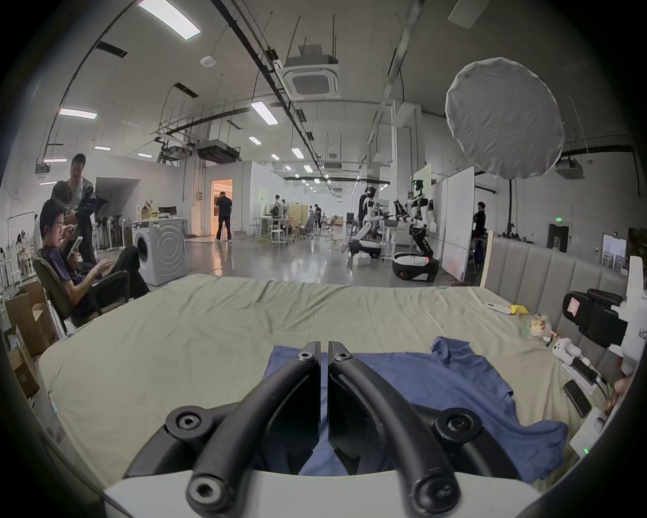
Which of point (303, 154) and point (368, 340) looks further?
point (303, 154)

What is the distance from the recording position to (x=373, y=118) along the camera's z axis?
5378mm

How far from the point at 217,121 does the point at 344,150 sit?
5.170m

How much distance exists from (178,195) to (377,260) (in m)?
7.293

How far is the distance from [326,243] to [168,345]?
5.447 meters

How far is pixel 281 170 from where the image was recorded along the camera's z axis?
7329 mm

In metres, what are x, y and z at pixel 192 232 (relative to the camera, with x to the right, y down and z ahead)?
(-4.912, -1.008, 6.045)

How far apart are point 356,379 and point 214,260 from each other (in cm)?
418.4

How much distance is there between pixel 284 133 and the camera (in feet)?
19.882

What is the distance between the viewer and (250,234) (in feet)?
21.741

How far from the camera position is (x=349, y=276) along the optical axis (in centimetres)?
296.8

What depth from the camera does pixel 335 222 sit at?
674.6 centimetres

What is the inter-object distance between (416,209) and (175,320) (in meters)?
2.985

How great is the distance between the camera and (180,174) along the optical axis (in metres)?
5.553

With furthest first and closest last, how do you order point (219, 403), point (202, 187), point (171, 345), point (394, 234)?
point (202, 187)
point (394, 234)
point (171, 345)
point (219, 403)

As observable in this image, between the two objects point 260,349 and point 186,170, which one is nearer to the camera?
point 260,349

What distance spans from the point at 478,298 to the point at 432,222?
120.45 inches

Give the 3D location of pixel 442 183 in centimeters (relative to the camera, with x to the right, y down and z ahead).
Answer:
(238.7, -153.1, 320.6)

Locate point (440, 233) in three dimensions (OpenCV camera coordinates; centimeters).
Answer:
(230.5, -52.0, 332.7)

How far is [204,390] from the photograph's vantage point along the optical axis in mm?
309

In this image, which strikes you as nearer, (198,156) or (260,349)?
(260,349)

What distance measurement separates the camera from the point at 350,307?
2.602 ft

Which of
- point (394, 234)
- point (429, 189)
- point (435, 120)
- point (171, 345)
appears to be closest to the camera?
point (171, 345)
